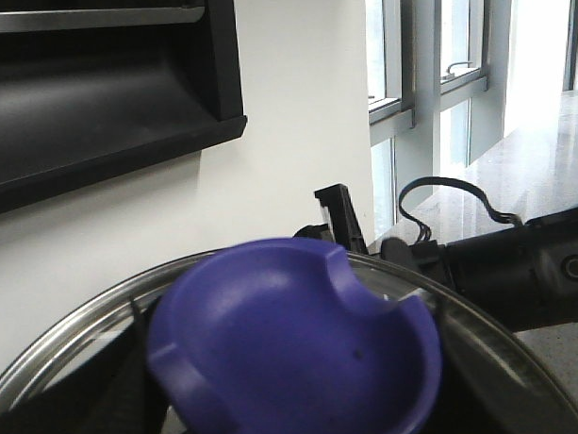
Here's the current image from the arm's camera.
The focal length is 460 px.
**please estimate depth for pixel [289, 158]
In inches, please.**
25.9 in

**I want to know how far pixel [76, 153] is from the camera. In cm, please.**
37.1 cm

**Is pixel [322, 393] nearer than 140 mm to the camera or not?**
Yes

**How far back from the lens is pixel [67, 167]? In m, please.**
0.356 m

